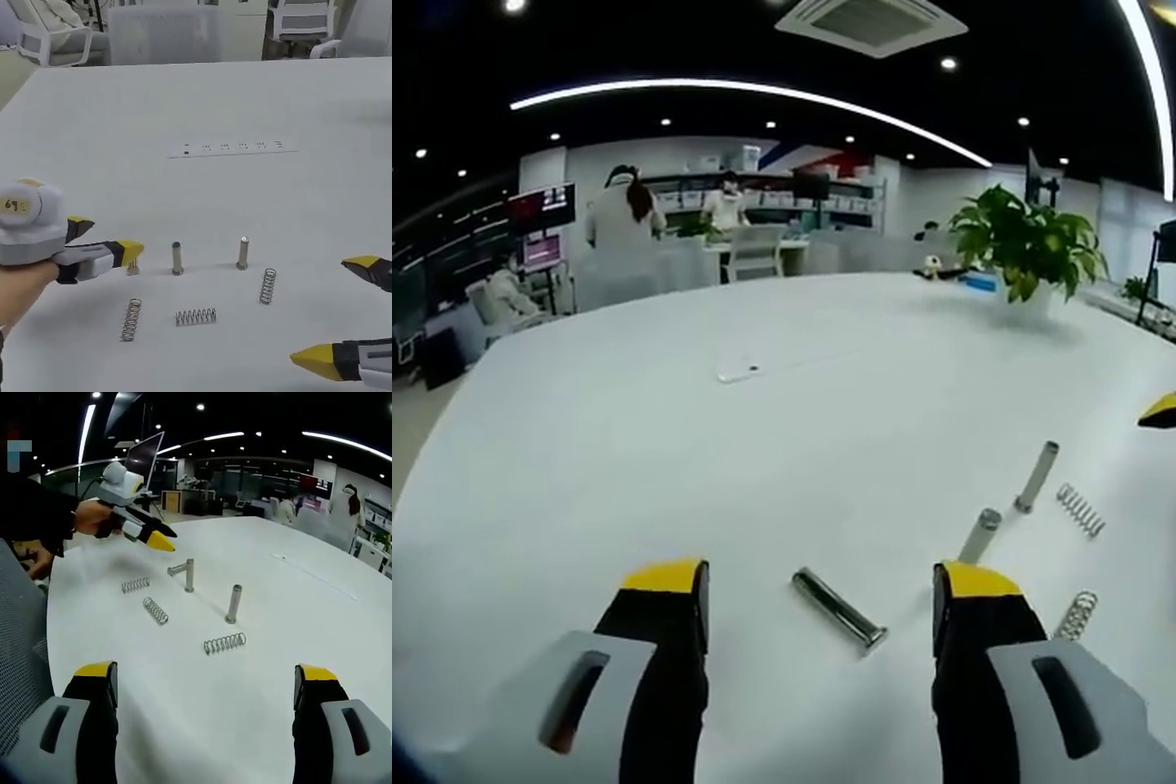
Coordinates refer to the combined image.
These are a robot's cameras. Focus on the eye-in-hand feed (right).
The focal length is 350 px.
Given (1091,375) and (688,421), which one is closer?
(688,421)

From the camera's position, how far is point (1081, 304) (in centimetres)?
122.3

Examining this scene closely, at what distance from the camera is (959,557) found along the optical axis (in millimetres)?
149

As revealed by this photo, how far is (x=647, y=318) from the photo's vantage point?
0.682 metres

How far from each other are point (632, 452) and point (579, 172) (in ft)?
19.352

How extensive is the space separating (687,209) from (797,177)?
201.2 centimetres

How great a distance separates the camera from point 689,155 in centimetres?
447.4

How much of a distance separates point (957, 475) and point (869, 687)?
0.594 ft

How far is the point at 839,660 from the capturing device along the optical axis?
0.127m

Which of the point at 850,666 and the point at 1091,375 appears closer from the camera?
the point at 850,666

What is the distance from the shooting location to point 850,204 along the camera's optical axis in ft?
18.328

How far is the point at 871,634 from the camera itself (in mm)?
130

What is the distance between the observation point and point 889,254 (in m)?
1.692

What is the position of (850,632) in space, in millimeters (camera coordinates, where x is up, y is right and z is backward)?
(-121, 29, -141)

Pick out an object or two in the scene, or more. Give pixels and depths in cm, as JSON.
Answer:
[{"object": "leafy plant", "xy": [1031, 247], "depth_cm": 54.9}]

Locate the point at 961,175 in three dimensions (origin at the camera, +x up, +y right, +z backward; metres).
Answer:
(4.118, 3.122, -4.882)

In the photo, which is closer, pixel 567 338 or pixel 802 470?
pixel 802 470

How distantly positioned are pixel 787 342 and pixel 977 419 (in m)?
0.300
